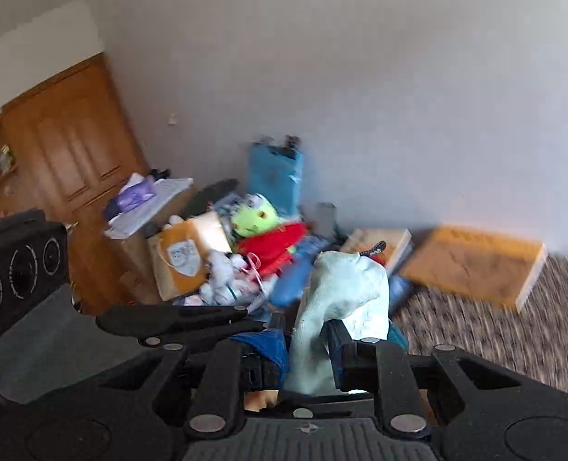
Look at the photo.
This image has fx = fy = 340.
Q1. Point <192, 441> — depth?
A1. Around 5.3 centimeters

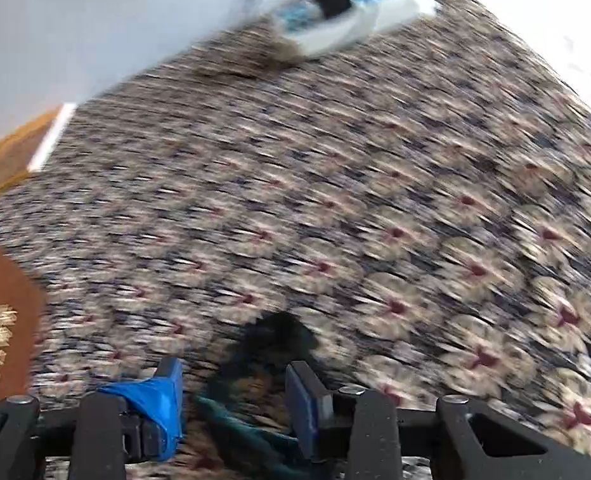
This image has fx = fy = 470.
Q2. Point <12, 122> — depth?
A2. Around 69.9 centimeters

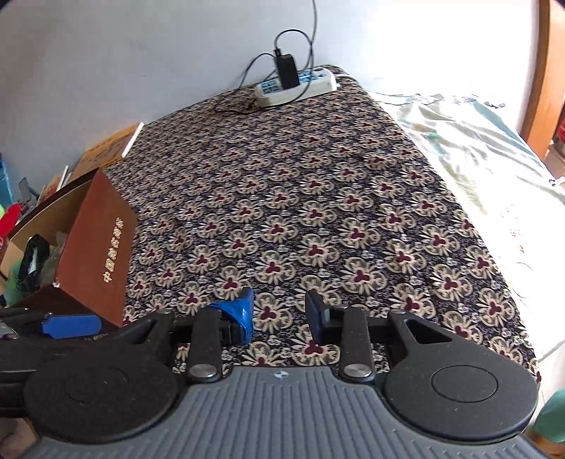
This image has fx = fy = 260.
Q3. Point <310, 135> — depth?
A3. Around 41.2 centimeters

